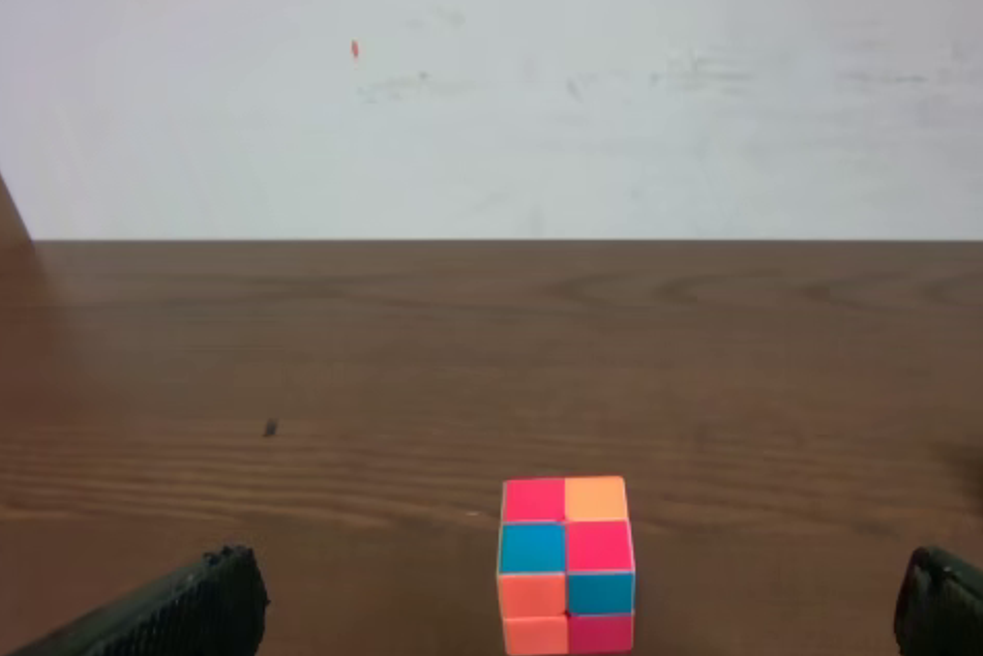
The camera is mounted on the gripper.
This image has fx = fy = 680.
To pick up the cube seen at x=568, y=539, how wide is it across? 4.9 centimetres
